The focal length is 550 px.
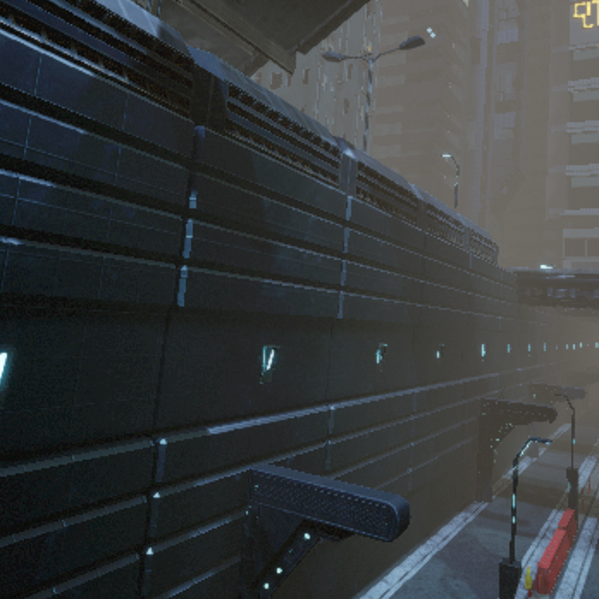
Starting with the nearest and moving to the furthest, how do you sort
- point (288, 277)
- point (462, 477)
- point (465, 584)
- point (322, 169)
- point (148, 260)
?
1. point (148, 260)
2. point (288, 277)
3. point (322, 169)
4. point (465, 584)
5. point (462, 477)

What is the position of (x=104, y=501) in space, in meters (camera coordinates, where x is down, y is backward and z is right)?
(3.24, -9.93, -3.11)

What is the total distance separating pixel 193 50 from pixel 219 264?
4.91 meters

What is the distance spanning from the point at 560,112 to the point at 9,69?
262ft

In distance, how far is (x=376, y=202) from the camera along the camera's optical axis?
18.2 m

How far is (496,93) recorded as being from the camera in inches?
2735

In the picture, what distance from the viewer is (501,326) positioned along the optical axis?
30721 millimetres

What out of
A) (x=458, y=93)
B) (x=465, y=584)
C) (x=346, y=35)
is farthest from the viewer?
(x=458, y=93)

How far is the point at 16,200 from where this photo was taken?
8163 mm

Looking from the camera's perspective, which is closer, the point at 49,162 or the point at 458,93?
the point at 49,162

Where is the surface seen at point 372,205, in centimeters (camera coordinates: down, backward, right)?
(-323, -1824, 254)

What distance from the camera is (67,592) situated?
31.0ft

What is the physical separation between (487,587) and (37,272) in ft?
56.6

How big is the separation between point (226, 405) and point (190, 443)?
1307 millimetres

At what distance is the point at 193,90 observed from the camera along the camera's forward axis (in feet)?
36.7

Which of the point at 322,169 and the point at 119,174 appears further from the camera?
the point at 322,169

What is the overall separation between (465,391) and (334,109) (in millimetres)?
27588

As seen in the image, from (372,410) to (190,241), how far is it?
30.5 ft

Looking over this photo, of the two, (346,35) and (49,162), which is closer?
(49,162)

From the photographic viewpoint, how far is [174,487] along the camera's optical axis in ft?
36.6

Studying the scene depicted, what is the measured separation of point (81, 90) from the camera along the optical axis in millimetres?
8768

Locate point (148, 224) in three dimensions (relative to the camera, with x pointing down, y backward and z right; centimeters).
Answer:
(-138, -1004, -260)

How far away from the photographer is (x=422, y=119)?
63.0 meters
